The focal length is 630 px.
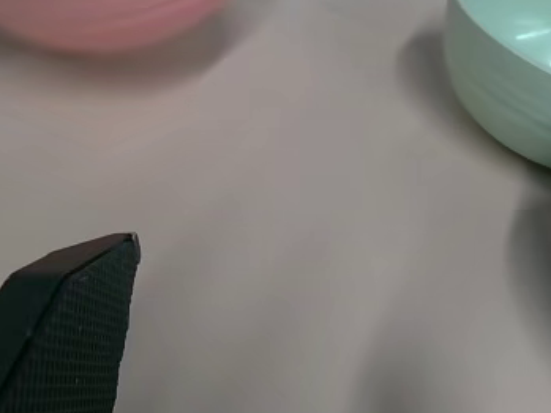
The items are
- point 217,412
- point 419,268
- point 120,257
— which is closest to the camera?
point 120,257

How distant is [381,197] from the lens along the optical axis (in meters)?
0.24

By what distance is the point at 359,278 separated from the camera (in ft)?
0.68

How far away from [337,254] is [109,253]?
129 millimetres

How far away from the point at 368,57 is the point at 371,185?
98 millimetres

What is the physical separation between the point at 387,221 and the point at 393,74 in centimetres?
10.5

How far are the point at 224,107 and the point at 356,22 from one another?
0.12 meters

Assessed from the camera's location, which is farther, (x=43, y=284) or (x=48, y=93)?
(x=48, y=93)

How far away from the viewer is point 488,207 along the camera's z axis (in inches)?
9.61

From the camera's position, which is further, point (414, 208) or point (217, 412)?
point (414, 208)

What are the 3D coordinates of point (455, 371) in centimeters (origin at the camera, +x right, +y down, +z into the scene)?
(5.4, 4.9, 18.6)

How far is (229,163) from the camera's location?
0.23 metres

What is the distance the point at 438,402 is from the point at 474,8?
189mm

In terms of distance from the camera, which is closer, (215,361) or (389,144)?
(215,361)

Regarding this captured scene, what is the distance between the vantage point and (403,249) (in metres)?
0.22

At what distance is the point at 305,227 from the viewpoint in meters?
0.22

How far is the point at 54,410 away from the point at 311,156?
184 millimetres

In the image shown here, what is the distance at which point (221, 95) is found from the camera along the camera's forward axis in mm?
260

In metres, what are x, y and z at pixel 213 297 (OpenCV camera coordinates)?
(-0.018, 0.027, 0.188)

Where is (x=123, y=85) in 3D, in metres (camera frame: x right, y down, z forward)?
(-0.060, -0.048, 0.249)

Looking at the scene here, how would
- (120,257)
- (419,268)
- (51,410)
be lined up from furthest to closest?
(419,268)
(120,257)
(51,410)

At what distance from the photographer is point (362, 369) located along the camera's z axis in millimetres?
180

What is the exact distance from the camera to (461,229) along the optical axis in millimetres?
232
